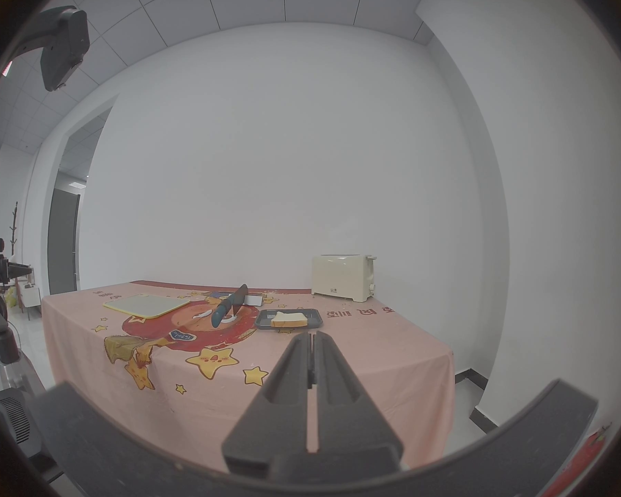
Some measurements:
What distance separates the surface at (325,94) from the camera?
approx. 83.1 cm
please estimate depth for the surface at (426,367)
approx. 23.7 cm
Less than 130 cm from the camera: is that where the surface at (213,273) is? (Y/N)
Y
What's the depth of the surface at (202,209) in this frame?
approx. 80.9 cm
